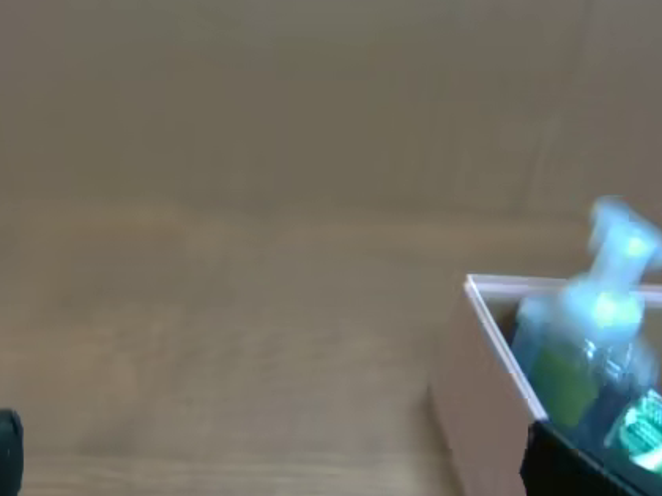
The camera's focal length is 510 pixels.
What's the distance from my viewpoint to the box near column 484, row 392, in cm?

30 cm.

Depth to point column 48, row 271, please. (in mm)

470 mm.

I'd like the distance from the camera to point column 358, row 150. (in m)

0.62 m.

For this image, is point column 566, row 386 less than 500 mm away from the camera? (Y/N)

Y.

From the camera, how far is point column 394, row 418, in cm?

37 cm.

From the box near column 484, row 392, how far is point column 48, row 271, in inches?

16 in.

